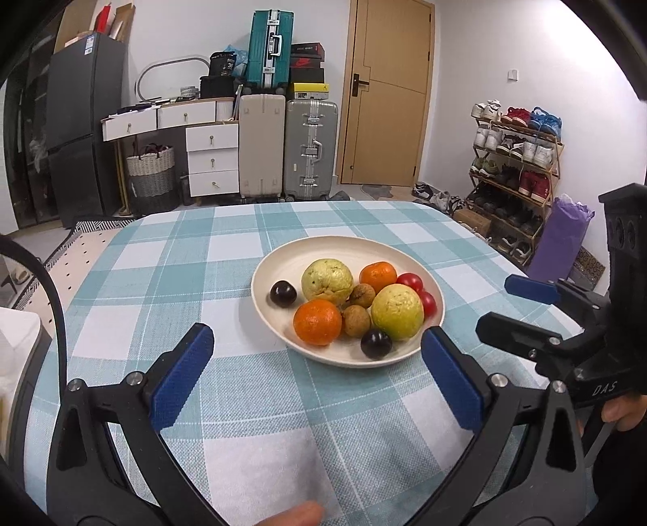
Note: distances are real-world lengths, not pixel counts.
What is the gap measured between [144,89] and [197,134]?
804 mm

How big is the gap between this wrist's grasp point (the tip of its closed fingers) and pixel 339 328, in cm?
7.5

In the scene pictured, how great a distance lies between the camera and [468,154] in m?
1.782

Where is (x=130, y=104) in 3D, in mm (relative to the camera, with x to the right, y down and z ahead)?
(-1496, -1198, 1303)

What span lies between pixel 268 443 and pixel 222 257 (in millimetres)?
243

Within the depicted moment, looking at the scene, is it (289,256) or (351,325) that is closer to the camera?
(351,325)

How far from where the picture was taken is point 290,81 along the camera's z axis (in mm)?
1409

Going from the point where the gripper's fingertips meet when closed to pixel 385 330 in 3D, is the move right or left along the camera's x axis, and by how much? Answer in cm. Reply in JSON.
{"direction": "right", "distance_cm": 5.9}

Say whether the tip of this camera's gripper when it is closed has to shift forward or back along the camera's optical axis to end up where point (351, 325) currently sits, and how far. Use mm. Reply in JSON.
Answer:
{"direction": "forward", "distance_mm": 78}

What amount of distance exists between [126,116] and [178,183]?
66.1 centimetres

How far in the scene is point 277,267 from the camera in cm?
28.6

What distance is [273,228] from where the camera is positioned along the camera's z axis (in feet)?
1.314

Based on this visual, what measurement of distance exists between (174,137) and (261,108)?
0.732 meters

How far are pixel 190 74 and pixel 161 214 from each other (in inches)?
67.16

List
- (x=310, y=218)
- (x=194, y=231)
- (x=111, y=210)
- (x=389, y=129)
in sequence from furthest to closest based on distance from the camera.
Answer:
(x=389, y=129)
(x=111, y=210)
(x=310, y=218)
(x=194, y=231)

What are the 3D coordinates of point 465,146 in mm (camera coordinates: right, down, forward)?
(1345, -968, 1807)

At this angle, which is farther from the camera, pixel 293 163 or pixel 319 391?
pixel 293 163

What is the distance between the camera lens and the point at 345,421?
149 millimetres

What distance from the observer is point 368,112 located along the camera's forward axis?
200.8cm

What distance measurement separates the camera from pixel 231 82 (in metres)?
1.280

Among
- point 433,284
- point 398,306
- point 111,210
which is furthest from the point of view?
point 111,210

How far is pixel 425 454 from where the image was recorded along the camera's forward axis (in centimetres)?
12.1

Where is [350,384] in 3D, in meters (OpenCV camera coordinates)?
(0.027, 0.105, 0.179)

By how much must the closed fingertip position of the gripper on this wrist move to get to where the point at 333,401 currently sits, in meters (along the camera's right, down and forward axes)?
(0.013, 0.077, 0.034)

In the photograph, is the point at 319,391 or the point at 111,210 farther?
the point at 111,210

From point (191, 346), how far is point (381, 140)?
2.486 m

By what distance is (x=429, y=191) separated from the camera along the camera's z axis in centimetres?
220.1
